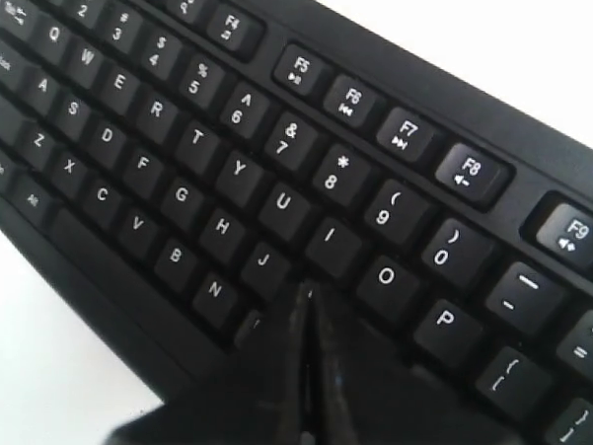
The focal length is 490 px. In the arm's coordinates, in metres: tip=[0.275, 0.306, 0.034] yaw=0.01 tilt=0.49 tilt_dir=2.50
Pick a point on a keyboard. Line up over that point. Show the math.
Keyboard: at (199, 152)
Spot straight below the gripper: (340, 316)
Gap right in the picture ≈ -0.052 m
Gap up in the picture ≈ 0.049 m
Picture right, in the arm's axes = (cos(yaw), sin(yaw)) = (cos(0.01), sin(0.01)) = (1.000, 0.010)
Picture up, in the arm's axes = (-sin(yaw), cos(yaw)) = (-0.010, 1.000)
Move = gap right · picture right + gap up · picture up = -0.052 · (1.000, 0.010) + 0.049 · (-0.010, 1.000) = (-0.052, 0.048) m
Target = tip + move = (0.275, 0.306) + (-0.052, 0.048) = (0.223, 0.354) m
Length of the move = √((-0.052)² + 0.048²) = 0.071 m
Already lined up (within 0.02 m)? 0.071 ≥ 0.02, so no
